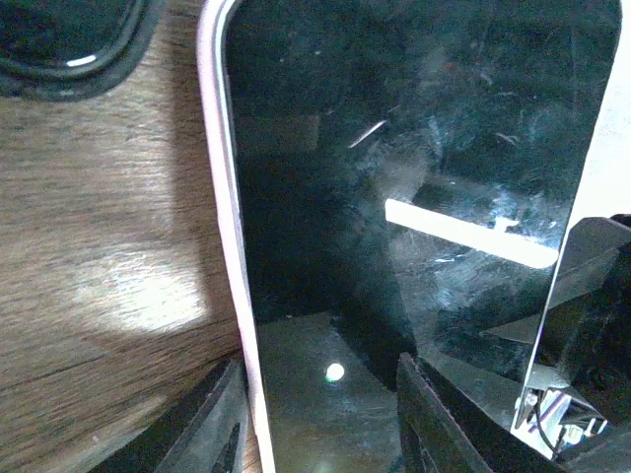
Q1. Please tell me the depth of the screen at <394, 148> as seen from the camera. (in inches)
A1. around 3.2 in

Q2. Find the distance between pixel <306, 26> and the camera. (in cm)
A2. around 6.7 cm

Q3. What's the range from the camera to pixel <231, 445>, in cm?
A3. around 8.1 cm

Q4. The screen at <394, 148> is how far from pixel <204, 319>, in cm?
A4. around 5.6 cm

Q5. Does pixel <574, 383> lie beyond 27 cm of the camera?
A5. no

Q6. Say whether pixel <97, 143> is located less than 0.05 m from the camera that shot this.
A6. no

